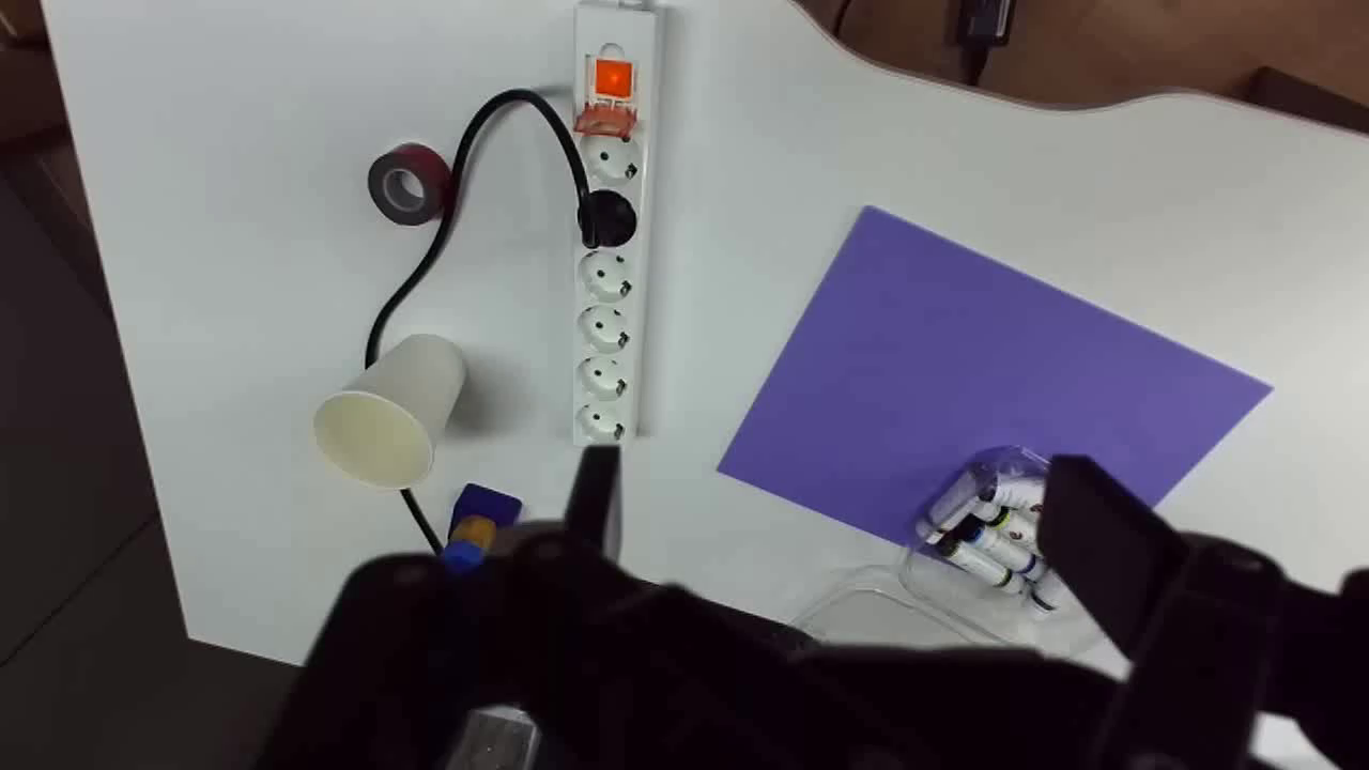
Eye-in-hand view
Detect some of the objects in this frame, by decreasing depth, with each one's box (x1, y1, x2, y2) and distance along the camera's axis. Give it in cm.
1. clear plastic container: [795, 447, 1103, 658], 71.8 cm
2. white glue stick: [937, 538, 1026, 595], 65.5 cm
3. white glue stick: [965, 522, 1046, 581], 64.4 cm
4. white glue stick: [914, 467, 981, 543], 62.6 cm
5. purple sheet: [719, 207, 1272, 543], 58.6 cm
6. white paper cup: [313, 335, 465, 489], 56.8 cm
7. red tape roll: [368, 143, 450, 226], 55.0 cm
8. black power cable: [364, 89, 598, 554], 50.4 cm
9. white power strip: [571, 0, 662, 446], 46.4 cm

